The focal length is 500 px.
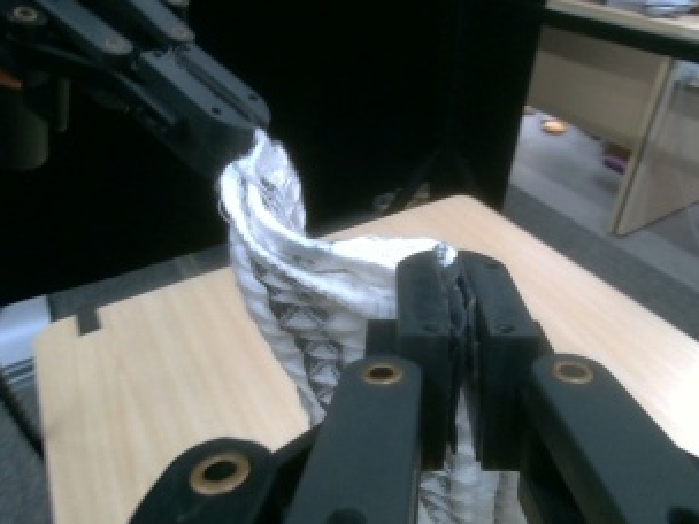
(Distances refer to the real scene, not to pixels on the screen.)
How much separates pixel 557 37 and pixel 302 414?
1.82 metres

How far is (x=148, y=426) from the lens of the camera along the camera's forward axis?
455 millimetres

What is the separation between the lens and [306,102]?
1314 mm

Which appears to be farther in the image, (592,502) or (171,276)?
(171,276)

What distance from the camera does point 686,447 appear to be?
1.348 feet

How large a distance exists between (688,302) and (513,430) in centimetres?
174.8

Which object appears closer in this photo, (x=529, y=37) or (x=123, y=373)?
(x=123, y=373)

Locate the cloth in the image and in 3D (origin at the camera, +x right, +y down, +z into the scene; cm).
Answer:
[283,258], at (-1.4, -0.1, 11.1)

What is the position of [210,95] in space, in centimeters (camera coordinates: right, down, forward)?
(-4.2, -5.2, 15.8)

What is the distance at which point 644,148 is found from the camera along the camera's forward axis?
1559mm

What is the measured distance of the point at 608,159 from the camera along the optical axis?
7.382 ft

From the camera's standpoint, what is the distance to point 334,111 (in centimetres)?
137.0

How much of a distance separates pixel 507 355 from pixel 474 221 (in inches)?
26.22

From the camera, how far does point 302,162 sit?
1.40 metres

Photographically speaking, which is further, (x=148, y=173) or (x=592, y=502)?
(x=148, y=173)

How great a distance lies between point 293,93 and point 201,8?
0.29m

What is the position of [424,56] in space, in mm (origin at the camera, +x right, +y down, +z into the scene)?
(218, -595, 1422)

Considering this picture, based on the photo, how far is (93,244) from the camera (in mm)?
1226
